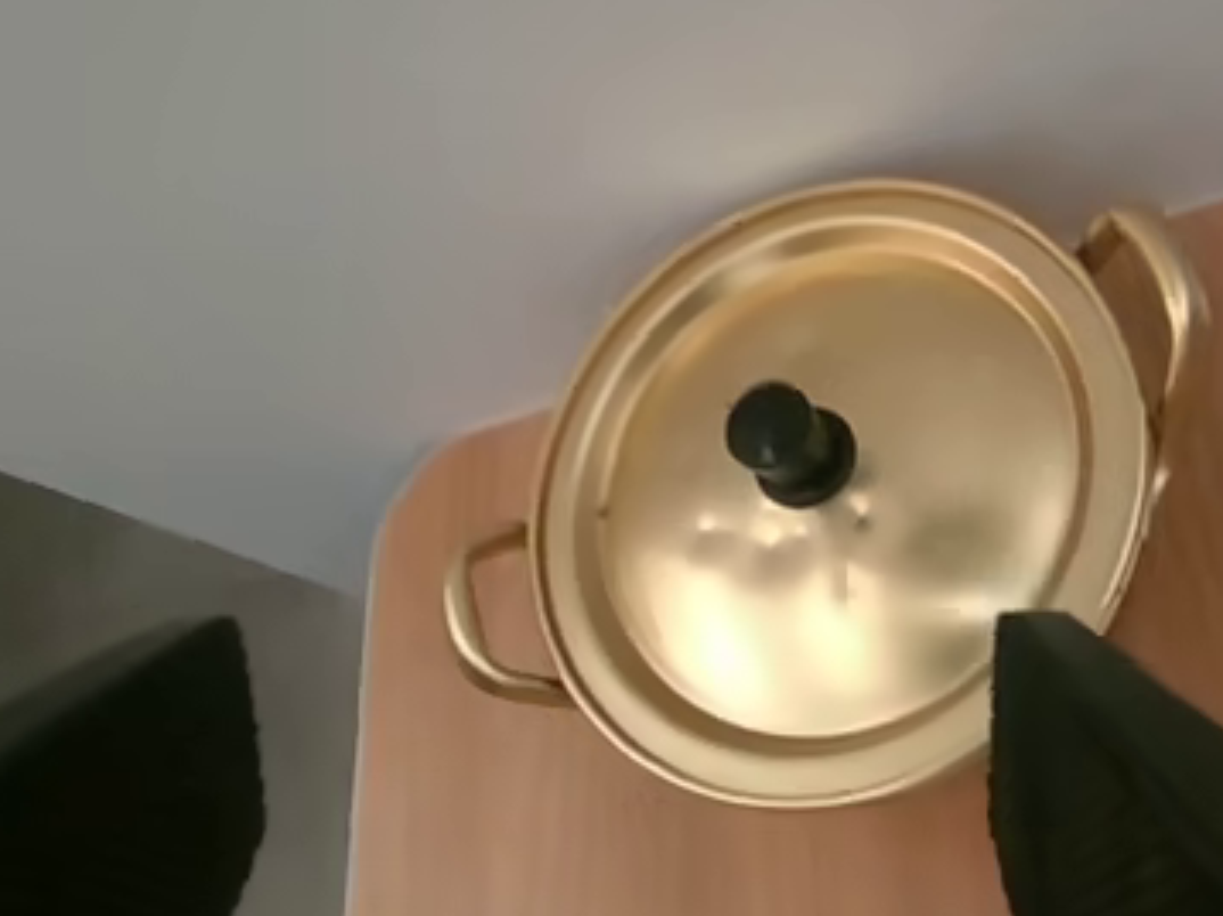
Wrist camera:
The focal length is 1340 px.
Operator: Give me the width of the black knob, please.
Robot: 24 mm
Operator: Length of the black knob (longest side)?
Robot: 34 mm
